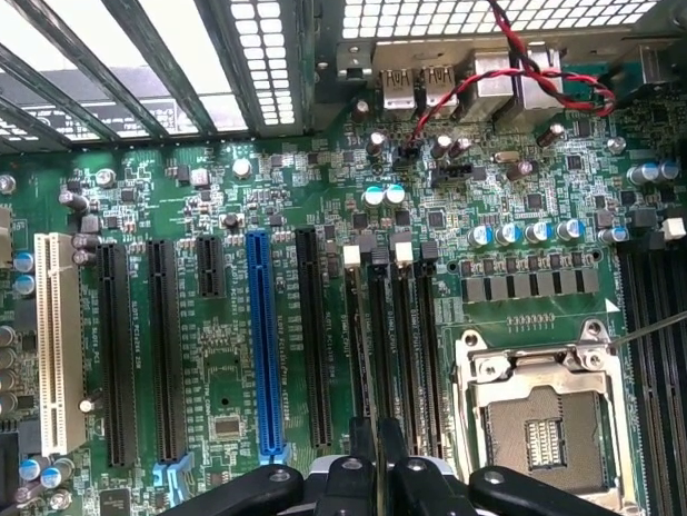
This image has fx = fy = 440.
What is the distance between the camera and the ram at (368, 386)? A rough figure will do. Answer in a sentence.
The camera is separated from the ram at (368, 386) by 18 cm.
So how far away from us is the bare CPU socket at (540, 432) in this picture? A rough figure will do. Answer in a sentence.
In camera coordinates, the bare CPU socket at (540, 432) has a depth of 19 cm.
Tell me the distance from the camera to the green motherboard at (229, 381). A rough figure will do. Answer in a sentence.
By my estimate, the green motherboard at (229, 381) is 18 cm from the camera.
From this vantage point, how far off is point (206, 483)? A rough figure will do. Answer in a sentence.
Looking through the camera, point (206, 483) is about 18 cm away.
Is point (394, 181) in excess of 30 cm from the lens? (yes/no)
No.
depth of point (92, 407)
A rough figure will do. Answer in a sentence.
The depth of point (92, 407) is 17 cm.
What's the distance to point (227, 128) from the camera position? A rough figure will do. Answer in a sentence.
The distance from the camera to point (227, 128) is 18 cm.
